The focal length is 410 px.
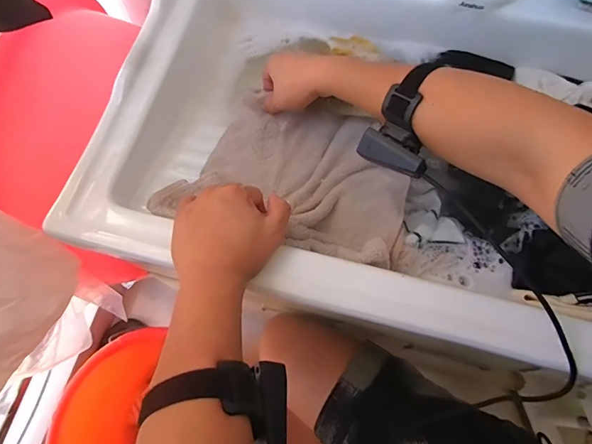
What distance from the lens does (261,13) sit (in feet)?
1.906

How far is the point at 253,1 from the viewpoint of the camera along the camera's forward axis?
0.569 meters

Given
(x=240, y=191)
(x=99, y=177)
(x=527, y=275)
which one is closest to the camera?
(x=240, y=191)

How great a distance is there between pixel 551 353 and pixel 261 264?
275mm

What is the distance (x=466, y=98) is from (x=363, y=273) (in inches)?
7.49

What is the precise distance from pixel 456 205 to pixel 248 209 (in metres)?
0.296

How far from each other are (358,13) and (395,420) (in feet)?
1.763

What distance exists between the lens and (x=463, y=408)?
19.09 inches

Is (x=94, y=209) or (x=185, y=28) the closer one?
(x=94, y=209)

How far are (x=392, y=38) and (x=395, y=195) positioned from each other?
0.815 feet

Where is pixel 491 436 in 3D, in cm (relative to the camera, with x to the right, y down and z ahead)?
(20.9, 22.6, 46.6)

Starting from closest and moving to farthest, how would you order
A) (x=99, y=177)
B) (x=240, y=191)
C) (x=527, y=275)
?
(x=240, y=191)
(x=99, y=177)
(x=527, y=275)

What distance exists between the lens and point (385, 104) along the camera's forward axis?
1.316 feet

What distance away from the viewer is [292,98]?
1.536 feet

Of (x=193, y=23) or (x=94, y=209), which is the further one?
(x=193, y=23)

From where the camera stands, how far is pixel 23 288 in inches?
18.35

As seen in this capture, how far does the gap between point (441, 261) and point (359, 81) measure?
236 mm

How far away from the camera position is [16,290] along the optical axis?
1.506ft

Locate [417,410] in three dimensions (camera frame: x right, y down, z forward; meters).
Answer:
(0.140, 0.216, 0.502)

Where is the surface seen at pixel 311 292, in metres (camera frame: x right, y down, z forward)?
(0.015, 0.067, 0.408)

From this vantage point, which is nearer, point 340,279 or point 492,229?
point 340,279

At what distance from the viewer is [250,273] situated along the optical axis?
37.7 cm

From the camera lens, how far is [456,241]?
50.6 centimetres
